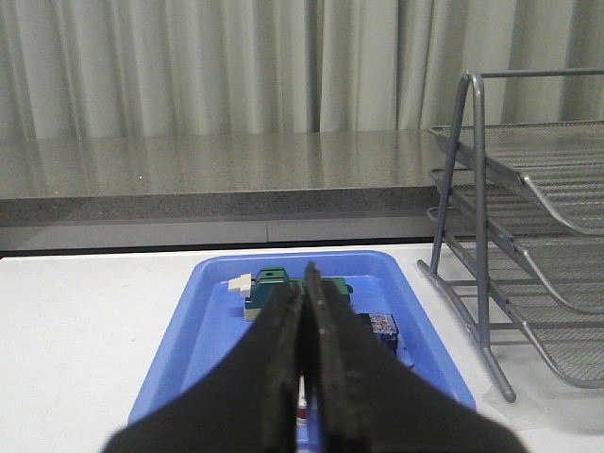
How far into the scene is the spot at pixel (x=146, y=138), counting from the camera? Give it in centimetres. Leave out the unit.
126.8
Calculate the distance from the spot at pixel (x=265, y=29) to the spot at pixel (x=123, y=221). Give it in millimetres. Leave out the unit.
730
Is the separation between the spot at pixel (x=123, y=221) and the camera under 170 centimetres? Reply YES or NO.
YES
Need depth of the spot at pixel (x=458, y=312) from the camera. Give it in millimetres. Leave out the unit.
512
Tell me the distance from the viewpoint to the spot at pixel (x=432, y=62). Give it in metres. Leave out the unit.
1.247
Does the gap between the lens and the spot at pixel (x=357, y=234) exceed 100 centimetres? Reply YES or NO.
NO
